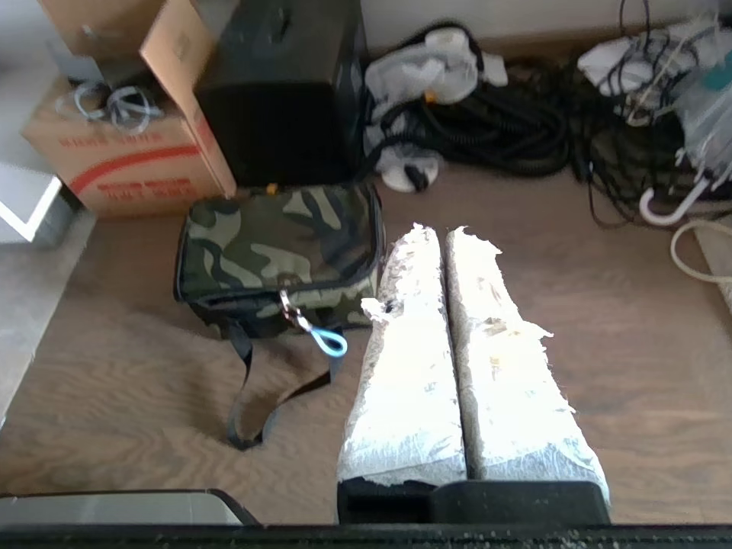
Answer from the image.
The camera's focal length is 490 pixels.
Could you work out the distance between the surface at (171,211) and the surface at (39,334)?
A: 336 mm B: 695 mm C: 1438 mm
A
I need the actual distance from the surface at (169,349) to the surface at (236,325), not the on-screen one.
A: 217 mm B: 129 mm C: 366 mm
A
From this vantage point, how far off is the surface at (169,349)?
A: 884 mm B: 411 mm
A
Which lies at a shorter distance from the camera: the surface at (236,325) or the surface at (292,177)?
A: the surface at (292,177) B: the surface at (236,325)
B
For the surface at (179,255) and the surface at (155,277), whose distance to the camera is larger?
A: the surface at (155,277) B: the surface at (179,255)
A
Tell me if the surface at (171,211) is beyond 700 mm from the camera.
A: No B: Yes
B
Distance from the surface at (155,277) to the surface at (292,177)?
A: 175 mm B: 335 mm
B
